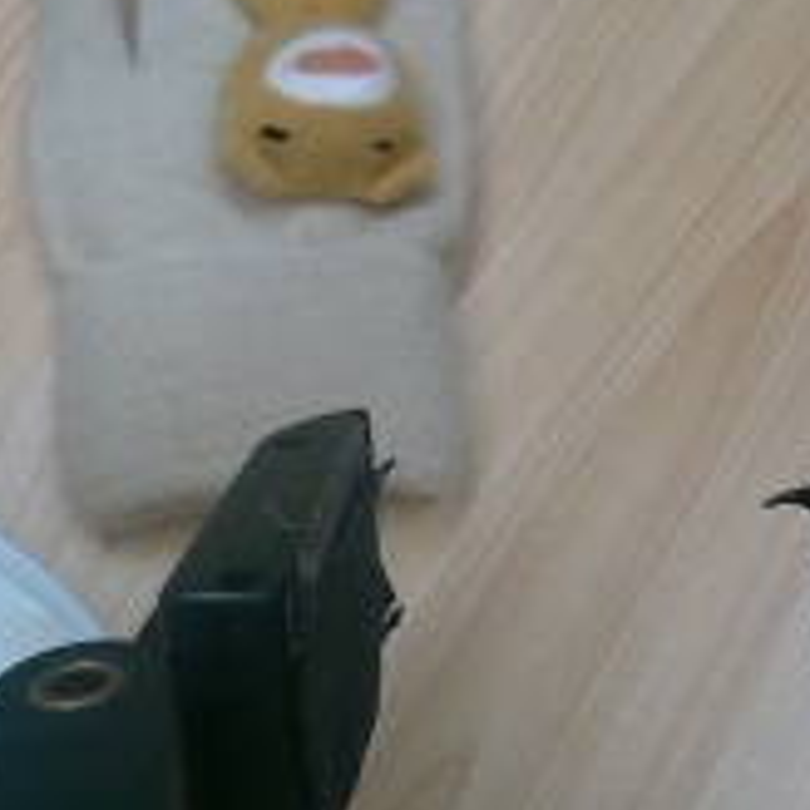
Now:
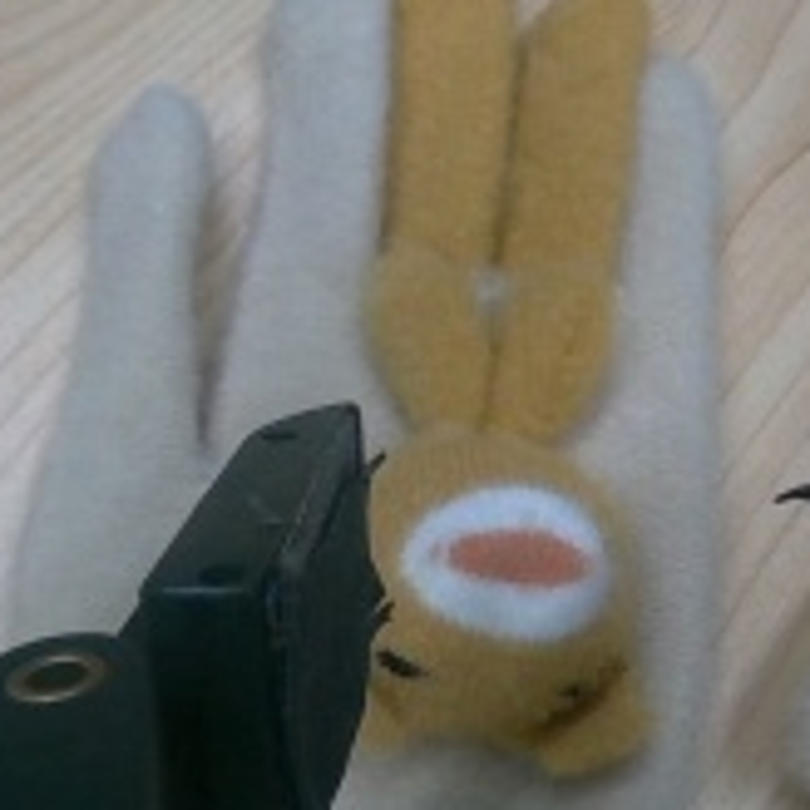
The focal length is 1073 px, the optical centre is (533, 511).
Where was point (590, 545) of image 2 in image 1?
[380, 55]
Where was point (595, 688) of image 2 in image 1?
[399, 149]
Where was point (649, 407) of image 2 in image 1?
[419, 8]
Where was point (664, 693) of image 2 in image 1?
[447, 159]
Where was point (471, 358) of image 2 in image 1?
out of view
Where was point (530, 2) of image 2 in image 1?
out of view
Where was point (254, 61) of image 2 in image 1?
out of view
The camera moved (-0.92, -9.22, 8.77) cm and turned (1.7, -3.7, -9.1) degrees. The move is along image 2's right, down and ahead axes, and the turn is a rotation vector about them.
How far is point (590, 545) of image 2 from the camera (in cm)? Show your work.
In image 1: (380, 55)
Lens distortion: small
With the camera's turn undone = (380, 55) rotated by (-1.7, 3.7, 9.1) degrees = (521, 82)
Parallax in y = 82 - 545 = -463 px
Pixels from centre = 82 - 511 = -429 px
Depth = (focal length * move down - pixels from centre * move ahead) / parallax = (1073 * (-9.22) - (-429) * 8.77) / (-463) = (-9893.06 - (-3762.33)) / (-463) = -6130.73 / (-463) = 13.2 cm
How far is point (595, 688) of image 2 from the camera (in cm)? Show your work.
In image 1: (399, 149)
Lens distortion: small
With the camera's turn undone = (399, 149) rotated by (-1.7, 3.7, 9.1) degrees = (525, 175)
Parallax in y = 175 - 688 = -513 px
Pixels from centre = 175 - 511 = -336 px
Depth = (focal length * move down - pixels from centre * move ahead) / parallax = (1073 * (-9.22) - (-336) * 8.77) / (-513) = (-9893.06 - (-2946.72)) / (-513) = -6946.34 / (-513) = 13.5 cm
